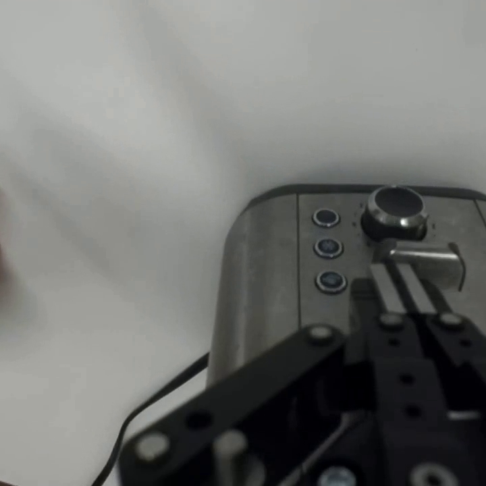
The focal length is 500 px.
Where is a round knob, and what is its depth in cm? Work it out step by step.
Position in the image: (394, 217)
Opposite edges: (364, 213), (426, 212)
Apparent span = sqrt((426 - 364)^2 + (213 - 212)^2) = 62 px
Real span: about 2.5 cm
Distance from the camera = focal length * real span / apparent span = 500 * 2.5 / 62 = 20.2 cm
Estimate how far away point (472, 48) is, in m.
0.211
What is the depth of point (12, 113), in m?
0.229
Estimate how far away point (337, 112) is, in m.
0.228
